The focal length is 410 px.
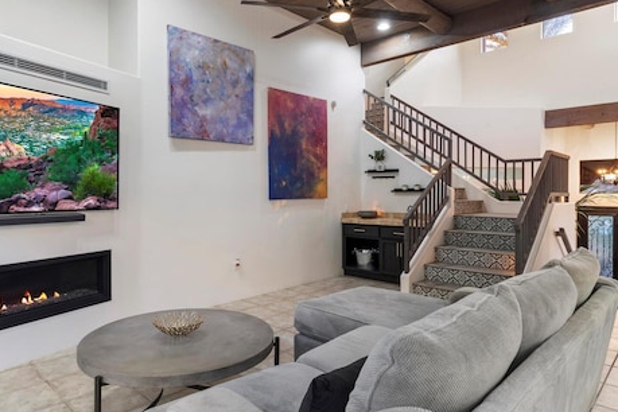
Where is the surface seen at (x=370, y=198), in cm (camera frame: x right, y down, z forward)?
(99, -13, 682)

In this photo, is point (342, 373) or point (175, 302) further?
point (175, 302)

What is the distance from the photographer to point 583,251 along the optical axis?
2902mm

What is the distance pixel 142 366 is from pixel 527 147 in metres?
8.07

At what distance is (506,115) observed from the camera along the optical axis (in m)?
8.26

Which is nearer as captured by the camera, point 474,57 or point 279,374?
point 279,374

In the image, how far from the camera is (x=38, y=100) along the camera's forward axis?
10.2 feet

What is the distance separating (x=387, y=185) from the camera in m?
6.63

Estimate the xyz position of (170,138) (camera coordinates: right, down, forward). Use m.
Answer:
(-1.47, -0.72, 4.22)

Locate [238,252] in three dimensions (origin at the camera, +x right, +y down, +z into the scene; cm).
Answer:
(-87, 57, 503)

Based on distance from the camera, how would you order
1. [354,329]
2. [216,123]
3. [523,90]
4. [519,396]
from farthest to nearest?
[523,90] → [216,123] → [354,329] → [519,396]

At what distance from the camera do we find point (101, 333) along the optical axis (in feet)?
7.81

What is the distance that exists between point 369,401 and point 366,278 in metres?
5.23

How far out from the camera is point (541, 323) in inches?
65.9

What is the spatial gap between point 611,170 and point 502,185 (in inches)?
80.3

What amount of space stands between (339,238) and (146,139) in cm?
352

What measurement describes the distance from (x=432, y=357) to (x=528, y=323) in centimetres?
68

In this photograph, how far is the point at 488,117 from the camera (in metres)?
8.42

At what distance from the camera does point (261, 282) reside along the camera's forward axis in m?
5.34

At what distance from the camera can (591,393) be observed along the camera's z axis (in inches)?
94.6

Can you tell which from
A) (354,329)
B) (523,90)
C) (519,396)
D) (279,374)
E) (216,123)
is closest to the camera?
(519,396)

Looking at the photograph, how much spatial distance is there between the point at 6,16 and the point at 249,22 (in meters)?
2.60

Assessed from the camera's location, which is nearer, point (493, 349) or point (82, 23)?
point (493, 349)
